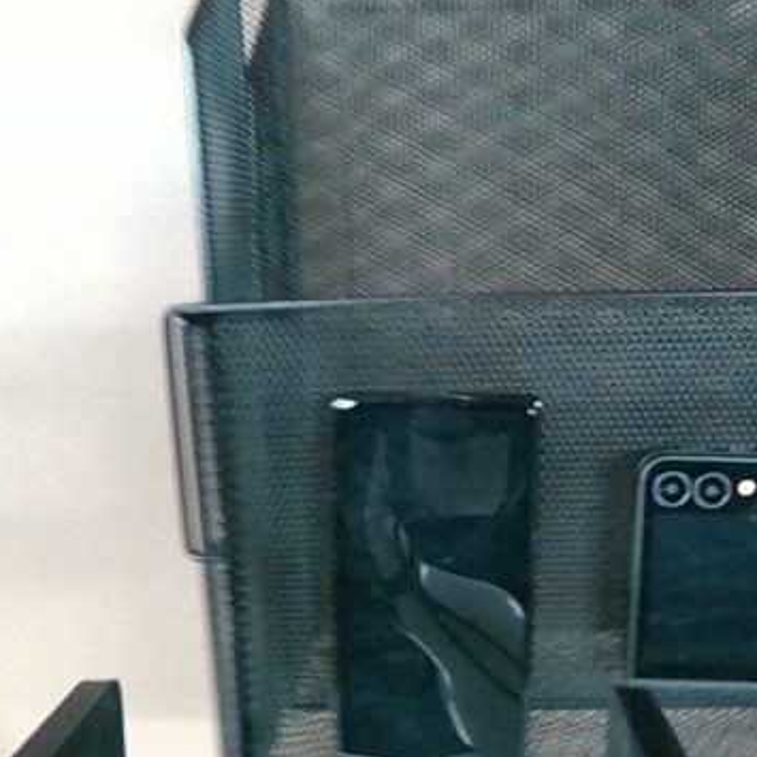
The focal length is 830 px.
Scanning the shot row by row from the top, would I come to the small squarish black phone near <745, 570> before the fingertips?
yes
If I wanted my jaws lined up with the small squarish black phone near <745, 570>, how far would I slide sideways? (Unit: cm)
right by 12.0 centimeters
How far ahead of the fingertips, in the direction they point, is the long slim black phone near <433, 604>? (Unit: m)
0.122 meters
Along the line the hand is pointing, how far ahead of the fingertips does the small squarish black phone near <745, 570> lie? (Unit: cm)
11.4 centimeters
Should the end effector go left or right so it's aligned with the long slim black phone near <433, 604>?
right
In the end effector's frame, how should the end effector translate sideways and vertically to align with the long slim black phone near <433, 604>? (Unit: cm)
right by 1.4 centimeters; down by 2.3 centimeters
